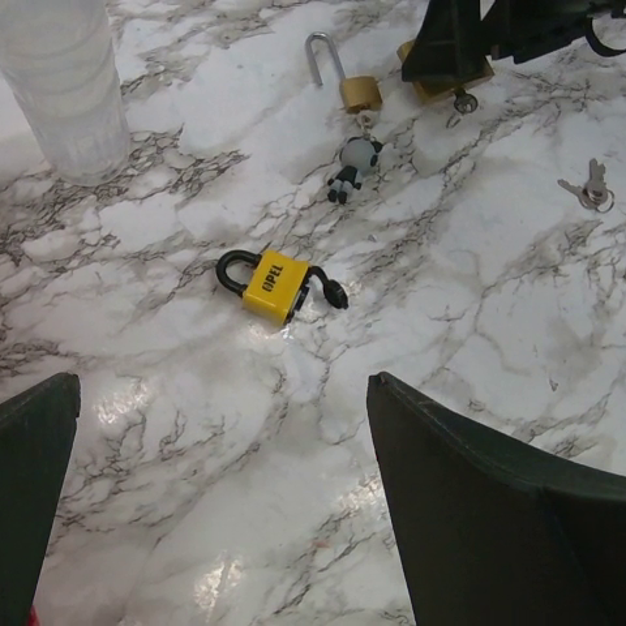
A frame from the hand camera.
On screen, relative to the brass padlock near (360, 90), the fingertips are lower.
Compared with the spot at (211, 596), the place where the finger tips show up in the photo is higher.
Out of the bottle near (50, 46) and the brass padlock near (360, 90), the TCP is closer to the bottle.
